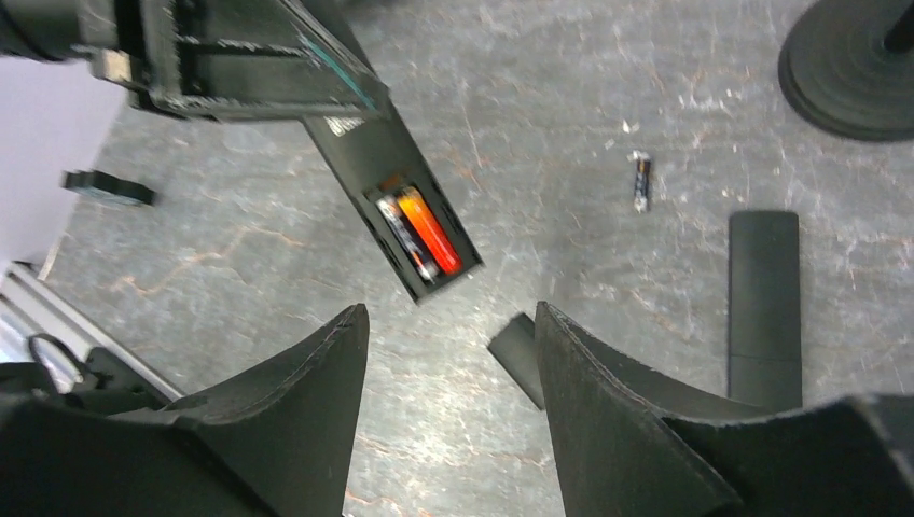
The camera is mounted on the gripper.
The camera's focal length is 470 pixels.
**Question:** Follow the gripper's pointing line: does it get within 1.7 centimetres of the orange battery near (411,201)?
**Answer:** No

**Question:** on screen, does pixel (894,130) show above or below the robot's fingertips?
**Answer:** In the camera image, pixel (894,130) is above the robot's fingertips.

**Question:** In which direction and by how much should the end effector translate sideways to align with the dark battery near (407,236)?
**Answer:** Roughly 2.1 centimetres to the left for the dark battery near (407,236).

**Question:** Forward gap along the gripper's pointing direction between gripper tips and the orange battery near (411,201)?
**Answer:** 8.0 centimetres more.

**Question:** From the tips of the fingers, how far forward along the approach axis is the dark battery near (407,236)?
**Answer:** That'd be 7.0 centimetres.

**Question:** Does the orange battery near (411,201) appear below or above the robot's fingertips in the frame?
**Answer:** The orange battery near (411,201) appears above the robot's fingertips in the frame.

